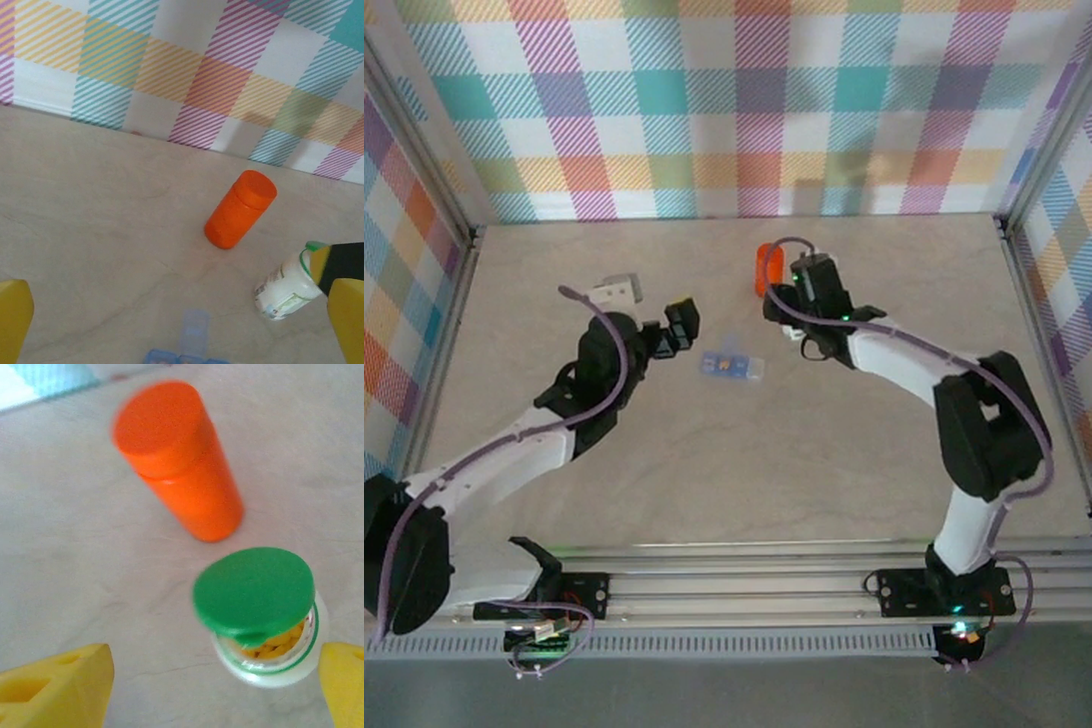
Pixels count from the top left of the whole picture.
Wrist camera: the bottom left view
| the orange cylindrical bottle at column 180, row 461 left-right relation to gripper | Left. |
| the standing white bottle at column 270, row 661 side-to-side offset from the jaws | 17 mm to the right. |
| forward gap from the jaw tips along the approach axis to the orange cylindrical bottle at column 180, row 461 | 85 mm. |
